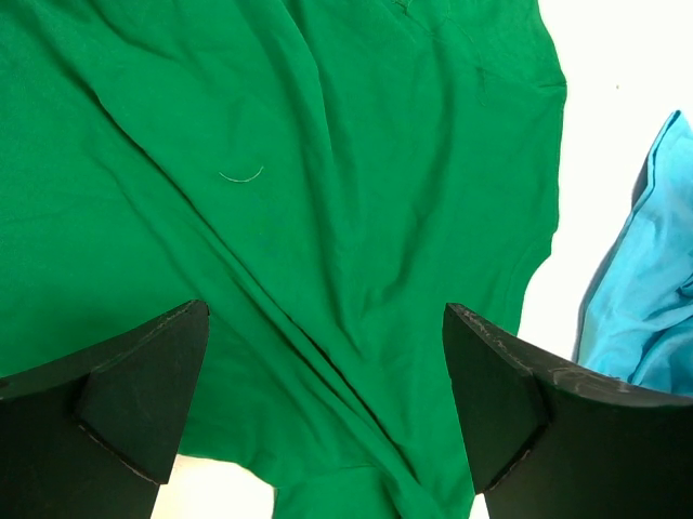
Depth of the spot at pixel (430, 502) from the viewer? I need it in centimeters. Approximately 33.7 centimeters.
Depth of the spot at pixel (338, 425) from the viewer? I need it in centimeters. Approximately 30.5 centimeters.
Depth of the spot at pixel (82, 121) from the viewer? I need it in centimeters. Approximately 22.9 centimeters.
Depth of the spot at pixel (357, 429) from the viewer? I need it in centimeters. Approximately 30.5 centimeters.
Depth of the spot at pixel (112, 203) from the viewer? I need it in centimeters. Approximately 23.8 centimeters.
Depth of the spot at pixel (412, 410) from the viewer? I need it in centimeters. Approximately 32.8 centimeters.
